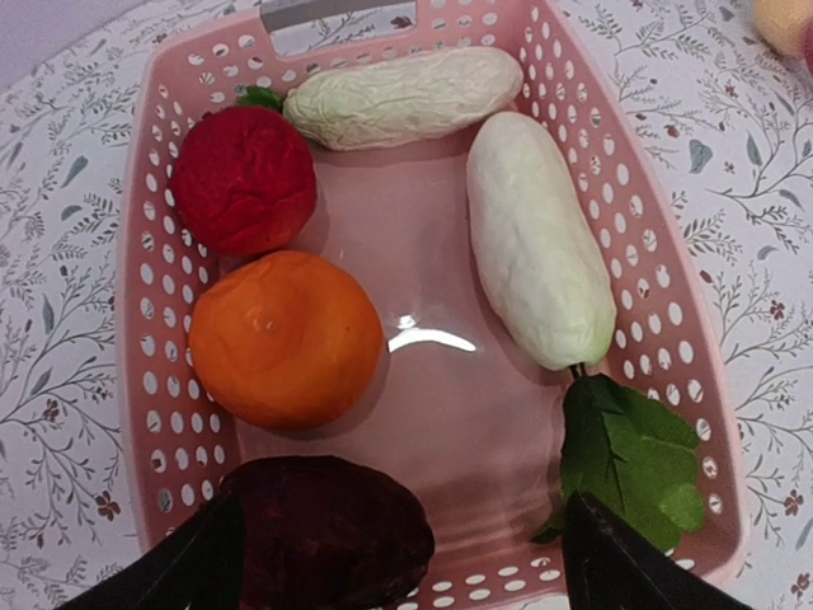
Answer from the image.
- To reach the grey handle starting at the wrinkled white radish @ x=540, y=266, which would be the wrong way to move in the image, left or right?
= right
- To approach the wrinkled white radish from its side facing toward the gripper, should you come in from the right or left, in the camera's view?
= left
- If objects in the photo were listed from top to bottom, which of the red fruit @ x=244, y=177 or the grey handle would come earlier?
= the grey handle
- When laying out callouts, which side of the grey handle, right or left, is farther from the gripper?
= left
